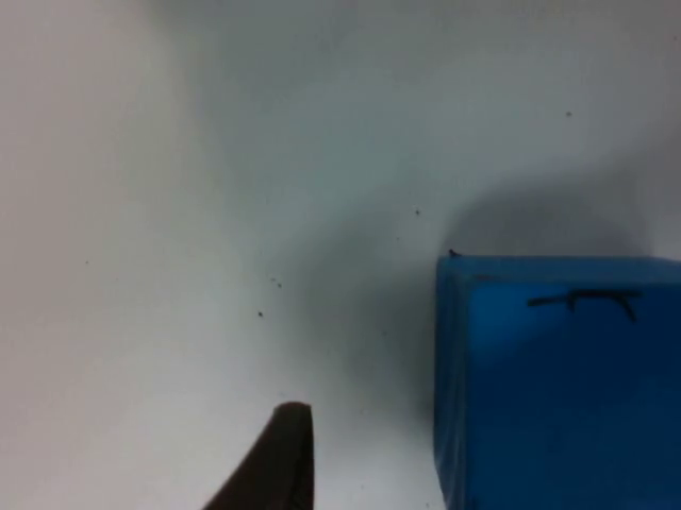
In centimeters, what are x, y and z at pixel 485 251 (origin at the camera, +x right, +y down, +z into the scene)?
(3.3, -0.5, 14.8)

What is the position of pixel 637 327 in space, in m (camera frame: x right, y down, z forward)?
(0.045, 0.008, 0.099)

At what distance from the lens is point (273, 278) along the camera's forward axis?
0.494ft

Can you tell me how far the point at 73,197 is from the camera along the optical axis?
5.94 inches

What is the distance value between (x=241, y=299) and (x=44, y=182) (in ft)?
0.172

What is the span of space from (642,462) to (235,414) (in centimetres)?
8.9

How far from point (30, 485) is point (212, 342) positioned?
0.057m

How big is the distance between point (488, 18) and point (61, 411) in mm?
134

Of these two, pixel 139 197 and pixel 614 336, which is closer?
pixel 614 336

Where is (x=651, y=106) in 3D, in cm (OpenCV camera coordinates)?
(6.8, -3.7, 14.3)

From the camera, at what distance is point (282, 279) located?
15.1cm

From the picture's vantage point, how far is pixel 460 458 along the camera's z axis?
10.8cm

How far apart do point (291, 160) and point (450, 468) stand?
75 mm

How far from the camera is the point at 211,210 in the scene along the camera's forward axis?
15.0 centimetres

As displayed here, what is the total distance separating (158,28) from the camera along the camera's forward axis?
14.6 centimetres

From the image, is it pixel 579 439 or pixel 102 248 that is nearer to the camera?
pixel 579 439

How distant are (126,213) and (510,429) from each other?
0.098m

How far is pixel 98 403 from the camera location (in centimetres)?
15.5

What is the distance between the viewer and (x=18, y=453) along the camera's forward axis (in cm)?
15.8

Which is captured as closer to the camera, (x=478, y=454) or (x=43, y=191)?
(x=478, y=454)

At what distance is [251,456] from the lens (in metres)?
0.097
